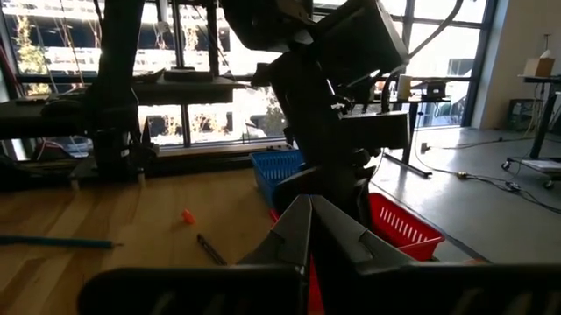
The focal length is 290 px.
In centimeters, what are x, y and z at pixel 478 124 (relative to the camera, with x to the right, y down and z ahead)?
(304.6, -51.8, 447.0)

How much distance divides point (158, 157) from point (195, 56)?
264.7 cm

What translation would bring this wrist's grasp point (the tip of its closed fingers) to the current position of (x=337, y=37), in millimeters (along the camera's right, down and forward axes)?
(41, -137, 171)

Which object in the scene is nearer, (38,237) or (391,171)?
(38,237)

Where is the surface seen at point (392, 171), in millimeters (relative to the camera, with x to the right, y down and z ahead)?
(1095, 142, 2924)

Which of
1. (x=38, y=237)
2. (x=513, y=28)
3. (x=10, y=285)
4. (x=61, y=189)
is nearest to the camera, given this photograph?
(x=10, y=285)

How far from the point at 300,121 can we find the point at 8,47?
3.60 m

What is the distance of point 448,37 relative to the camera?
3.95 metres

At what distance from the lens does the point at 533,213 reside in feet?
6.91

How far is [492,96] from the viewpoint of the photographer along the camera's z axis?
4320 mm

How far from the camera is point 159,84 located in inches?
36.34

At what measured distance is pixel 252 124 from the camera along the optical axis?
3.54 meters

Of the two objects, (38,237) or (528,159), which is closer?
(38,237)

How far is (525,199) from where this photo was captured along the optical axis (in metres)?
2.31

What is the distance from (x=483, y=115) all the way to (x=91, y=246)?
5.28 m

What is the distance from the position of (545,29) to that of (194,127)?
518.6 centimetres

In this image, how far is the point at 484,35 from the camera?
4093 millimetres

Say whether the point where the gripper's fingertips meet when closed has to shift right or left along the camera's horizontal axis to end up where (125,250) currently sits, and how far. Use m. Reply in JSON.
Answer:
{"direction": "left", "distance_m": 0.203}

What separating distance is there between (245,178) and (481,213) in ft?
7.23

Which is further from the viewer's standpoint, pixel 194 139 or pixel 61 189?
pixel 194 139

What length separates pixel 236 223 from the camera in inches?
15.91

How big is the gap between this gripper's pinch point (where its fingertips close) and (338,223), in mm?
31

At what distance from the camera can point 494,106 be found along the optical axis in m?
4.38

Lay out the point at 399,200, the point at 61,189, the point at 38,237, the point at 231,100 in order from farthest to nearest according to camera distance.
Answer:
the point at 399,200, the point at 231,100, the point at 61,189, the point at 38,237

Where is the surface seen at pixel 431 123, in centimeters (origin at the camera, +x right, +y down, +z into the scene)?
(224.9, -51.7, 436.7)

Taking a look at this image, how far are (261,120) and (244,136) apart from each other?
28.7cm

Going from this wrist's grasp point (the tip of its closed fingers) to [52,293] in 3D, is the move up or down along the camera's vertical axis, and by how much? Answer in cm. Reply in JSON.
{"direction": "down", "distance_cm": 11.4}
